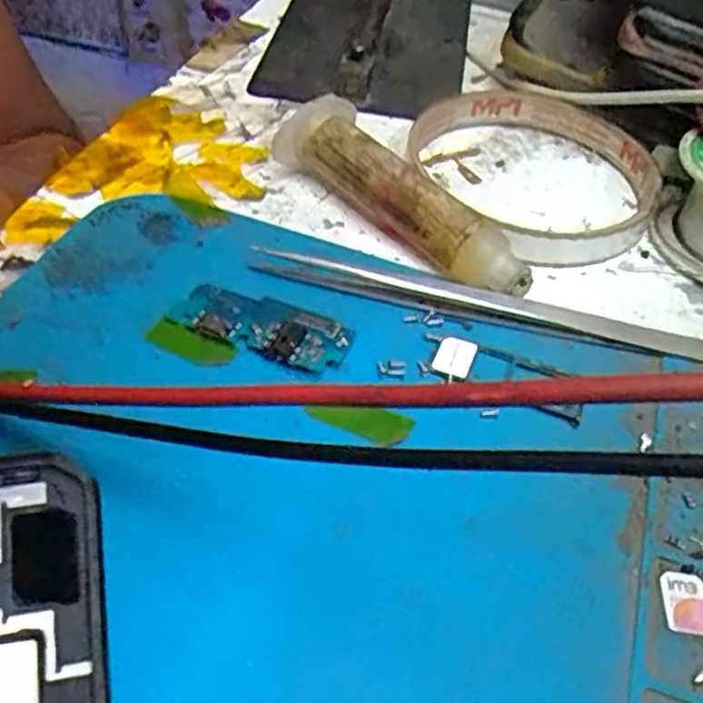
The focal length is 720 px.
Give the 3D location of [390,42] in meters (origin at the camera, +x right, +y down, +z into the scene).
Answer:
(0.017, -0.132, 0.308)

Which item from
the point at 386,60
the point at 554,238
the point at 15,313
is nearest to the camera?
the point at 15,313

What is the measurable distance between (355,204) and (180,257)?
5.6 centimetres

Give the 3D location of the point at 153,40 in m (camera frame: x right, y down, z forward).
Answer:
(-0.416, -0.654, 1.517)

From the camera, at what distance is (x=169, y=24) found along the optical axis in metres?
1.014

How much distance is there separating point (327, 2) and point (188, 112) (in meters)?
0.114

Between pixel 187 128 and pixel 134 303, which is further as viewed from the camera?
pixel 187 128

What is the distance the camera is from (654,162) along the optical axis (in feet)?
0.802

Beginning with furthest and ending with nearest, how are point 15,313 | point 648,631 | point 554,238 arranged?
point 554,238 > point 15,313 > point 648,631

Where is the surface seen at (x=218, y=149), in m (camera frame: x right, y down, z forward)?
(-0.045, -0.068, 0.243)

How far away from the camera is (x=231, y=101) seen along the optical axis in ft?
0.882

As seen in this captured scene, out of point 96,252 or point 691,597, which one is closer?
point 691,597

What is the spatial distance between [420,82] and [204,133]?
9.2cm

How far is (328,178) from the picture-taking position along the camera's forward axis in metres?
0.225

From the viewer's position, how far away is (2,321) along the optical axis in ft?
0.592

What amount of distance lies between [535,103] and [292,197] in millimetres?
105

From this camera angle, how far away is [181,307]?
7.41 inches

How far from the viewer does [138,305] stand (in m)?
0.189

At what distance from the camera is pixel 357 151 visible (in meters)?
0.216

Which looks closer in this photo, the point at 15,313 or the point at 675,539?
the point at 675,539

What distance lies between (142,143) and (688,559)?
0.667 ft

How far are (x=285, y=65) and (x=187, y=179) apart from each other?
0.085 meters

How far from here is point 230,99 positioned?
0.883ft
